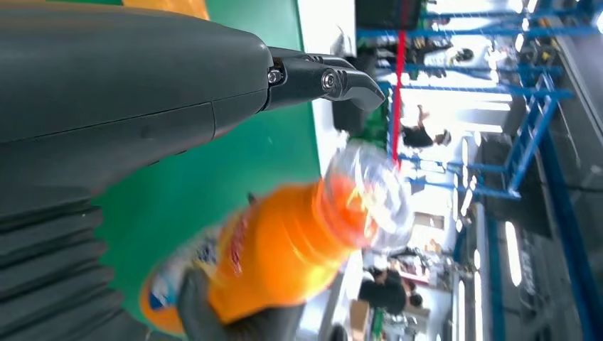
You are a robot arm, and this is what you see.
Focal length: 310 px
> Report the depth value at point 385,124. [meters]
2.26 meters.
